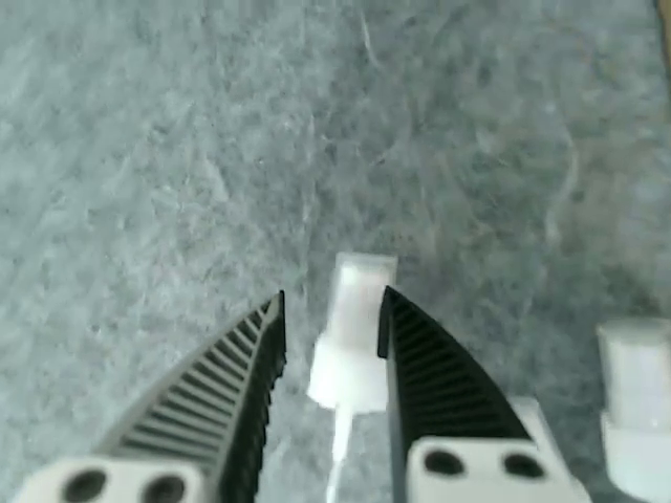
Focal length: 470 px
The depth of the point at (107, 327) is 16.0 centimeters.
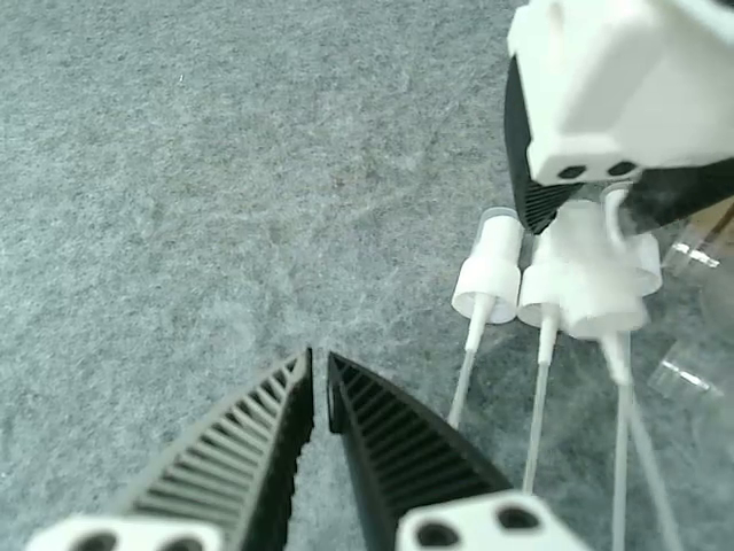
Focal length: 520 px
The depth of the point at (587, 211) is 19.0 centimeters.
